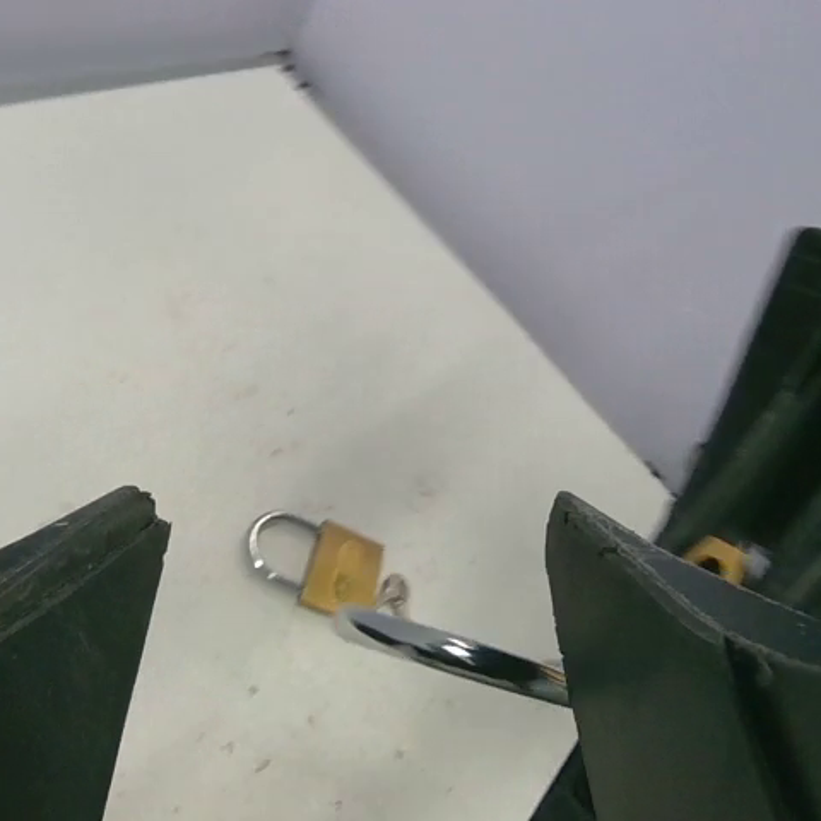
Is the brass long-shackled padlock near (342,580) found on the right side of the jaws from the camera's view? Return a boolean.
False
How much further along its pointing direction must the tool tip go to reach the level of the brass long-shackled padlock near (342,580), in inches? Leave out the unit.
6.4
